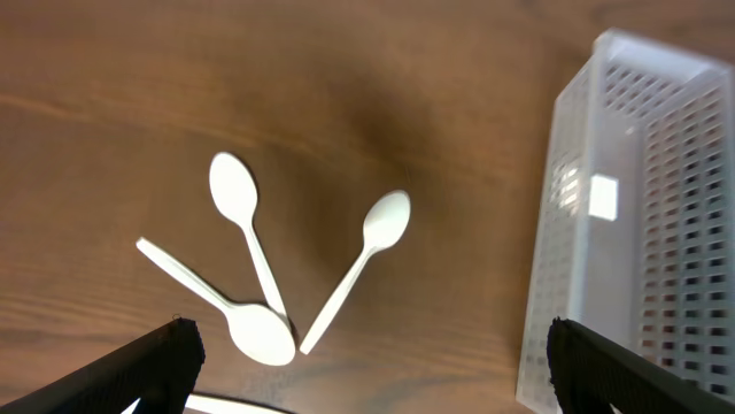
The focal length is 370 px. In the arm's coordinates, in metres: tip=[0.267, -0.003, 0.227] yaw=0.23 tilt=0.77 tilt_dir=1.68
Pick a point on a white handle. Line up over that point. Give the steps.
White handle: at (333, 305)
Spot straight below the gripper: (335, 328)
Offset right in the picture ≈ -0.003 m
Offset up in the picture ≈ 0.019 m
Picture right, in the arm's axes = (cos(yaw), sin(yaw)) = (cos(0.23), sin(0.23)) = (0.974, 0.228)
Picture up, in the arm's axes = (-sin(yaw), cos(yaw)) = (-0.228, 0.974)
Move = offset right × picture right + offset up × picture up = -0.003 × (0.974, 0.228) + 0.019 × (-0.228, 0.974) = (-0.007, 0.018) m
Goal = tip + move = (0.267, -0.003) + (-0.007, 0.018) = (0.260, 0.015) m
Distance to move = √((-0.007)² + 0.018²) = 0.019 m
Lined up before the move (within 0.02 m)? 0.019 < 0.02, so yes
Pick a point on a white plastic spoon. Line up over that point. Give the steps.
White plastic spoon: at (386, 219)
Spot straight below the gripper: (335, 328)
Offset right in the picture ≈ 0.044 m
Offset up in the picture ≈ 0.099 m
Picture right, in the arm's axes = (cos(yaw), sin(yaw)) = (cos(0.23), sin(0.23)) = (0.974, 0.228)
Picture up, in the arm's axes = (-sin(yaw), cos(yaw)) = (-0.228, 0.974)
Move = offset right × picture right + offset up × picture up = 0.044 × (0.974, 0.228) + 0.099 × (-0.228, 0.974) = (0.020, 0.106) m
Goal = tip + move = (0.267, -0.003) + (0.020, 0.106) = (0.287, 0.103) m
Distance to move = √(0.020² + 0.106²) = 0.108 m
Lined up before the move (within 0.02 m)? 0.108 ≥ 0.02, so no
